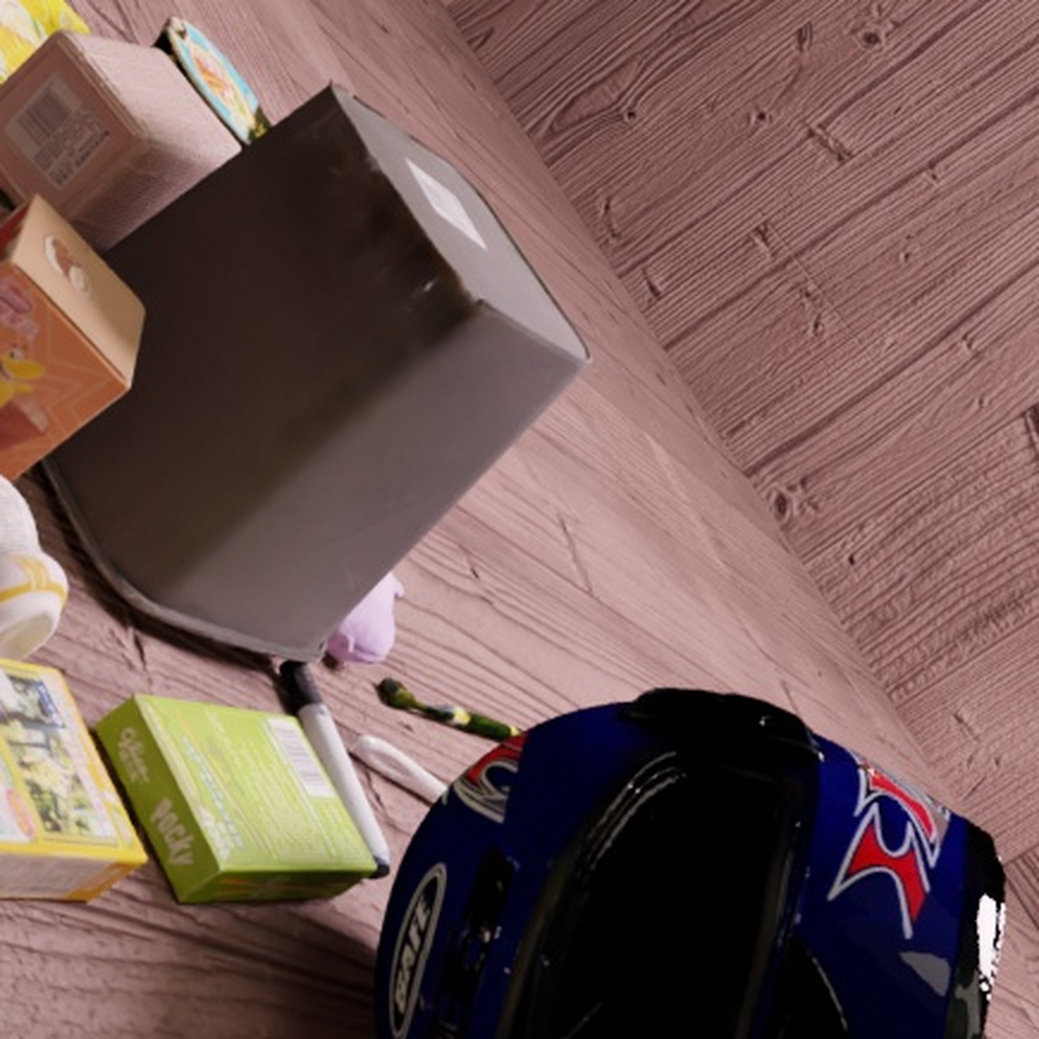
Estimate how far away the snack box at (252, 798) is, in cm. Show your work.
Edges: (161, 696), (275, 903)
Real span across the line of sight ≈ 10.4 cm
Span in the image = √((275 - 161)² + (903 - 696)²) = 236 px
Focal length ≈ 2190 px
Distance from the camera = focal length · real span / span in the image = 2190 · 10.4 / 236 = 96.5 cm
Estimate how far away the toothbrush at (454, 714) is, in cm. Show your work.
Edges: (374, 686), (508, 739)
Real span across the line of sight ≈ 8.6 cm
Span in the image = √((508 - 374)² + (739 - 686)²) = 144 px
Distance from the camera = focal length · real span / span in the image = 2190 · 8.6 / 144 = 130.8 cm
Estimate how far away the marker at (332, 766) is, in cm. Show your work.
Edges: (285, 661), (386, 875)
Real span across the line of sight ≈ 11.8 cm
Span in the image = √((386 - 285)² + (875 - 661)²) = 237 px
Distance from the camera = focal length · real span / span in the image = 2190 · 11.8 / 237 = 109.0 cm
